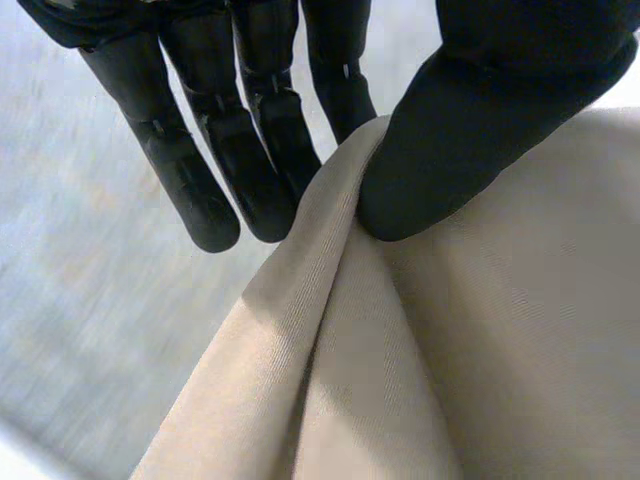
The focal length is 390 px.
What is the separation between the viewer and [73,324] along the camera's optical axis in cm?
46.5

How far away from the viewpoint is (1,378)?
449 millimetres

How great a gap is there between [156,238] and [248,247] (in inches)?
4.48

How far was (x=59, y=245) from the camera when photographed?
0.469m

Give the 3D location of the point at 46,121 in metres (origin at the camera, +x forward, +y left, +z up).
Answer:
(0.478, 0.337, 0.150)

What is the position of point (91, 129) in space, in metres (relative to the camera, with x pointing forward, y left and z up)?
(0.486, 0.286, 0.142)

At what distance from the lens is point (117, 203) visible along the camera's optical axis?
0.483m

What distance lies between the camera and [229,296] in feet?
1.627

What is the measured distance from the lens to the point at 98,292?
47.2 centimetres

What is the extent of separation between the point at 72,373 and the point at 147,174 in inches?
10.02

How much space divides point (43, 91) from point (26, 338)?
0.300 metres

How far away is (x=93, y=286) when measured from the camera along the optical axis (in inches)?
18.58

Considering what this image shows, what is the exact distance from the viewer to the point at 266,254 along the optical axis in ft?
1.660

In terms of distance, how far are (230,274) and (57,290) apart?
0.204 m

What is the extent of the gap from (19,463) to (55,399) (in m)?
0.069

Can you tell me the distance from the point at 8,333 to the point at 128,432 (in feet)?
0.595

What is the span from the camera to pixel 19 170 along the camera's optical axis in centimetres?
46.9

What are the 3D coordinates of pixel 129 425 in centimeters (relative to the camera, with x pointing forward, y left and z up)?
(46.6, 22.9, -21.8)
